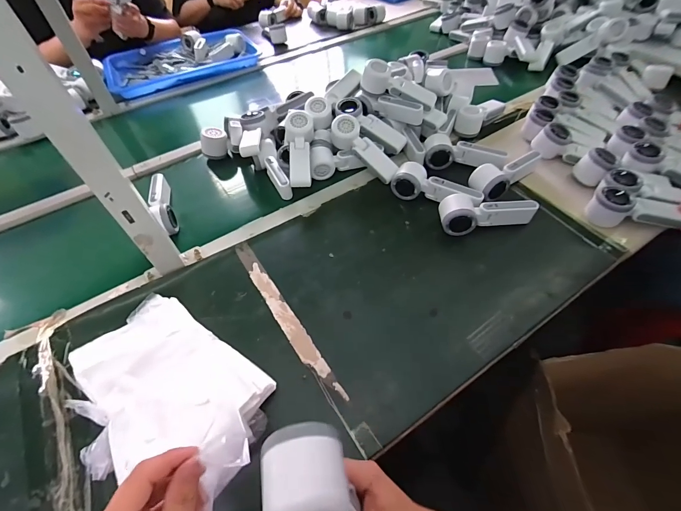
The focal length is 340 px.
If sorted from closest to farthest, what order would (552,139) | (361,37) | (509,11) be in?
(552,139)
(509,11)
(361,37)

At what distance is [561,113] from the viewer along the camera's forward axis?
74.9cm

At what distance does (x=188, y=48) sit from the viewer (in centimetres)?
114.6

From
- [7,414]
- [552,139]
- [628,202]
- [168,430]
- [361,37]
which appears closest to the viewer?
[168,430]

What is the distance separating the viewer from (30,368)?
1.594 feet

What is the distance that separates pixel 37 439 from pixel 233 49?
113.9 cm

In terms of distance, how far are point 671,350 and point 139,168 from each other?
41.27 inches

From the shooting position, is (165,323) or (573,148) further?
(573,148)

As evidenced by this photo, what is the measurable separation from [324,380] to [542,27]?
1.168 m

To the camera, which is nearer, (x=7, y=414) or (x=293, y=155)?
(x=7, y=414)

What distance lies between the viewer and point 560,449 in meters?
0.525

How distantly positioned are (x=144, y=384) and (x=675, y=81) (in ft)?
4.170

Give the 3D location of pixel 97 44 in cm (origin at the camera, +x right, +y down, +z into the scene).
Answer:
(-79.4, -69.1, 110.0)

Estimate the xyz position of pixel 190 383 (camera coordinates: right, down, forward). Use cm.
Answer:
(-18.0, 15.3, 40.3)

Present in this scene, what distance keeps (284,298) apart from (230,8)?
1359 millimetres

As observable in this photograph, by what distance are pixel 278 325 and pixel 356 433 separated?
185mm

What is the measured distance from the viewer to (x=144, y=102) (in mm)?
1010

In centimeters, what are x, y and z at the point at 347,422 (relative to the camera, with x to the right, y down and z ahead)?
(0.9, 21.0, 42.4)

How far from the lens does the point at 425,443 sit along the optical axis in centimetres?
77.5

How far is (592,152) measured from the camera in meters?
0.637

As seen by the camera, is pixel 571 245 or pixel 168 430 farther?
pixel 571 245

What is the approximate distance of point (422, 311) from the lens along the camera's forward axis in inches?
20.57

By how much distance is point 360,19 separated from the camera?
4.114 feet
